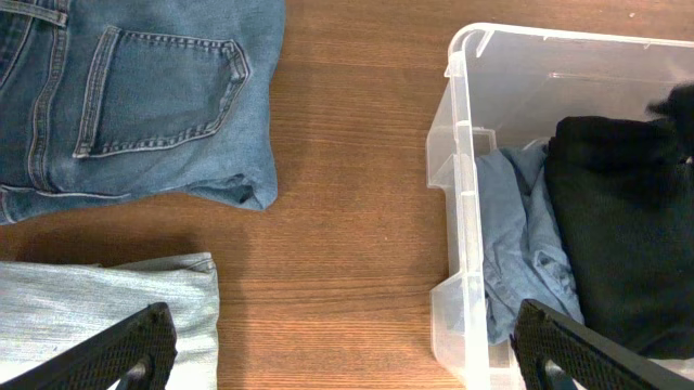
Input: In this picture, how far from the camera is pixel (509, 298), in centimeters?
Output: 28.3 centimeters
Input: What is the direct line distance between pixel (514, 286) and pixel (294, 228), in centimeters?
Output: 20.2 centimeters
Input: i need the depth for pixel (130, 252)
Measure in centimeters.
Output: 32.7 centimeters
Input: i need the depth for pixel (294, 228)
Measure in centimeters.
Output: 34.6 centimeters
